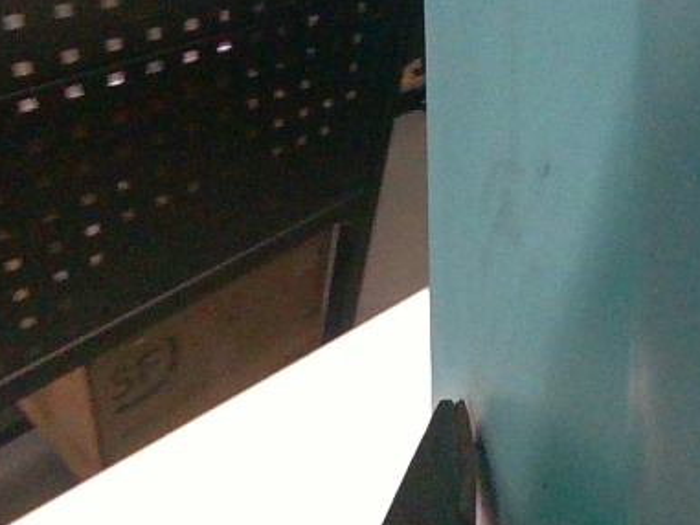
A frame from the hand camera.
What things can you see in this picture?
Black perforated panel, brown box, bright white surface, blue-green object, dark gripper tip
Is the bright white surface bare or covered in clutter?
Mostly bare
Guess how far pixel (272, 89) is from the lens. Reply in plain English.
The camera sees pixel (272, 89) at a depth of 74.4cm.
For the cardboard carton at (190, 360) and the black perforated panel at (45, 85), whose distance to the camera is larger? Reply in plain English.
In this photo, of the cardboard carton at (190, 360) and the black perforated panel at (45, 85), the more distant one is the cardboard carton.
What depth would a depth sensor at the camera report for pixel (50, 296)? Reply in plain English.
In camera coordinates, pixel (50, 296) has a depth of 66.5cm.
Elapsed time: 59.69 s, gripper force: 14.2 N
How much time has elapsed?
The elapsed time is 59.69 s.
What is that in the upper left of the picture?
It is a black panel with rows of small holes in it.
